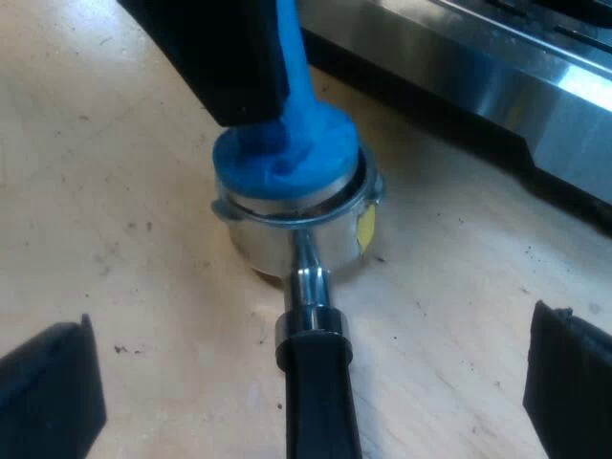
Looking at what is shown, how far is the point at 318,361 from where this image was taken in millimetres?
184

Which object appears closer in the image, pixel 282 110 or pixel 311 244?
pixel 282 110

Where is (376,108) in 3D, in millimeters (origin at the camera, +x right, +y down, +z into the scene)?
(31, -67, 296)

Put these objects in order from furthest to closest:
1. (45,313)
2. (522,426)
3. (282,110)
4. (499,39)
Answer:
(499,39)
(45,313)
(522,426)
(282,110)

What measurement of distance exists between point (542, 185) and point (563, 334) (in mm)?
188

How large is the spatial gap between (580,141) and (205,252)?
15.7 centimetres

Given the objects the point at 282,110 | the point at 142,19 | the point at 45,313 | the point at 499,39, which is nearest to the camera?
the point at 142,19

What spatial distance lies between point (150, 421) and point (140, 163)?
123 millimetres

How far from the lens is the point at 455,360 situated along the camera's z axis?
0.700 ft

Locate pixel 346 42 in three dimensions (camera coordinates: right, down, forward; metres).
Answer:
(0.015, -0.095, 0.281)

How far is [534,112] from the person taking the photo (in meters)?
0.24

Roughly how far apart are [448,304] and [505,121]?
8.4 cm

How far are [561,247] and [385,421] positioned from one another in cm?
10.9

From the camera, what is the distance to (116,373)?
0.21 m

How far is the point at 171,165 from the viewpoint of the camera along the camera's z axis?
10.56 inches

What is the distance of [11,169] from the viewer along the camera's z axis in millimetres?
264

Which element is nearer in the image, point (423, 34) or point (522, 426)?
point (522, 426)

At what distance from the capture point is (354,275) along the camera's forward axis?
0.23m

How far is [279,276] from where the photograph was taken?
216 millimetres

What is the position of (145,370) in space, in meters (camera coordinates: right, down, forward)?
(-0.059, 0.046, 0.207)

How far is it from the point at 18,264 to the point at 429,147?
0.611ft

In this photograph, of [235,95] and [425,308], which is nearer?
[235,95]

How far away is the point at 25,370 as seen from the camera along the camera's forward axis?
81mm
